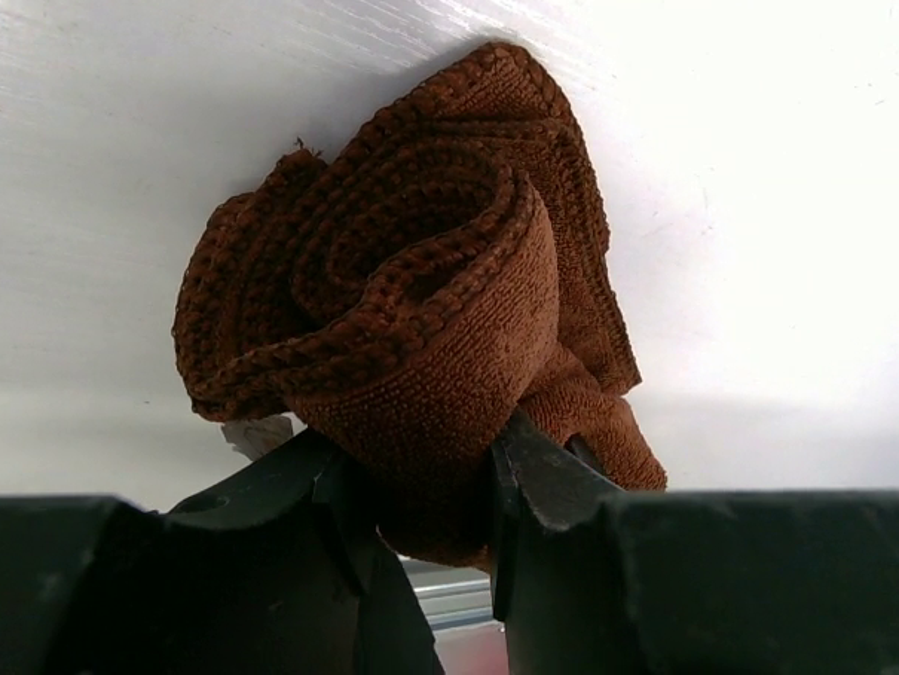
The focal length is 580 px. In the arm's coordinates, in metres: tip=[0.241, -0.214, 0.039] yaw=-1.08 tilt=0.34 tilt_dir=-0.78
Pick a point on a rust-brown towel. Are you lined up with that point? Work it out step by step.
Rust-brown towel: at (421, 289)
Spot straight below the gripper: (402, 317)
Gap right in the image ≈ -0.006 m (as if seen from straight overhead; perspective puts the point's pixel right of the landing spot)
Gap up in the image ≈ 0.053 m
Image right, in the arm's axes = (cos(yaw), sin(yaw)) = (cos(-1.08), sin(-1.08)) = (0.471, -0.882)
Image up, in the arm's axes = (-sin(yaw), cos(yaw)) = (0.882, 0.471)
Move = gap right · image right + gap up · image up = -0.006 · (0.471, -0.882) + 0.053 · (0.882, 0.471) = (0.044, 0.030) m
Goal = tip + move = (0.241, -0.214) + (0.044, 0.030) = (0.285, -0.184) m
Length of the move = √(0.044² + 0.030²) = 0.053 m
Lined up (within 0.02 m)? 0.053 ≥ 0.02, so no
